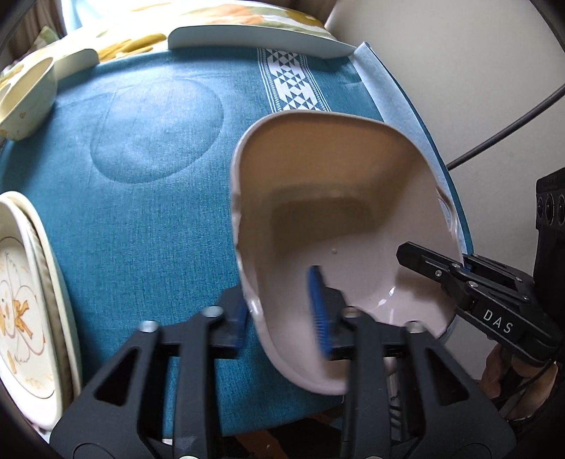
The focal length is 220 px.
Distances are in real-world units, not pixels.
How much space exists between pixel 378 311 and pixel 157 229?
0.167m

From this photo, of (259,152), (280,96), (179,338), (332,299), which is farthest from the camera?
(280,96)

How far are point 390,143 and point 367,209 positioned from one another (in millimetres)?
58

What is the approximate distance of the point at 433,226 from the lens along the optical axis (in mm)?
134

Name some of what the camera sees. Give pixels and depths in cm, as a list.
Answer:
- blue cloth [148,197]: 13.2 cm
- pink dish [338,226]: 15.9 cm

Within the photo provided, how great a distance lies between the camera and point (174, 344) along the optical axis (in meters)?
0.064

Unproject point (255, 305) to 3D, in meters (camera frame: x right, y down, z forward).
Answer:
(-0.011, 0.035, 0.079)

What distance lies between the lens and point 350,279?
0.478 ft

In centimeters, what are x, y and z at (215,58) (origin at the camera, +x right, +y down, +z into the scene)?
(-7.9, -18.7, 19.7)

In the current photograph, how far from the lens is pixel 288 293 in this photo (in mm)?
133

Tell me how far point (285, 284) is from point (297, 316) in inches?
0.88

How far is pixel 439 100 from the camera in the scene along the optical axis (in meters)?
0.457

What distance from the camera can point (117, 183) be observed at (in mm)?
128

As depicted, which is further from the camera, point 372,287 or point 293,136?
point 372,287

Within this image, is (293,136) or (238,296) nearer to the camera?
(238,296)

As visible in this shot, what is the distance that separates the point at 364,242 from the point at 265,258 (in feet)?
0.260

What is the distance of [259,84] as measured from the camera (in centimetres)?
19.5

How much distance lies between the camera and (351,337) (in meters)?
0.070
